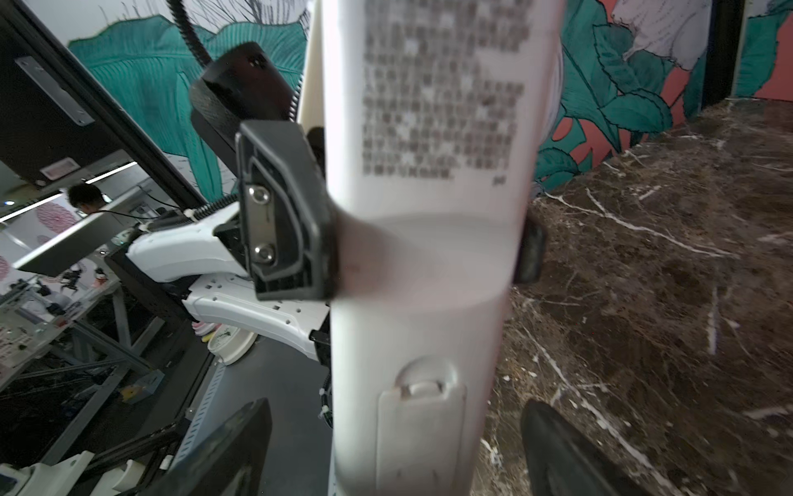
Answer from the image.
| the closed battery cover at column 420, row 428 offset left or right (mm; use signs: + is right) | +9 |
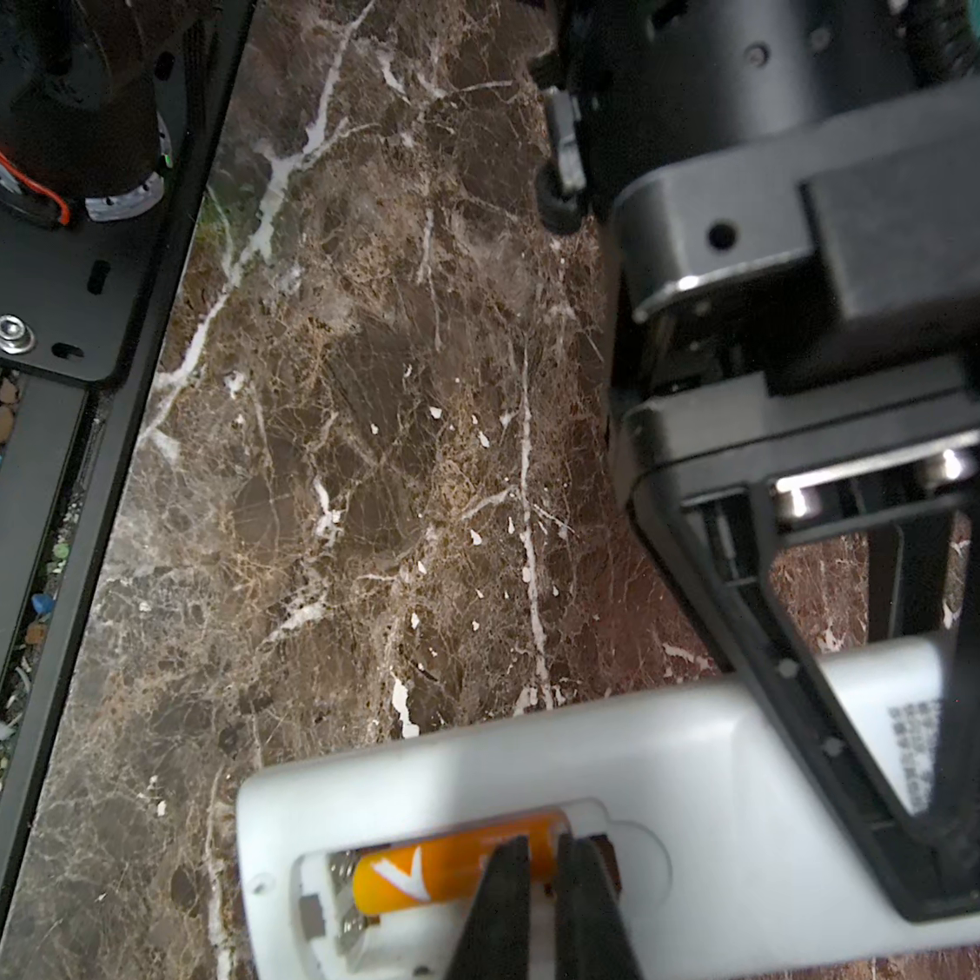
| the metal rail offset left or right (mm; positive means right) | -210 |
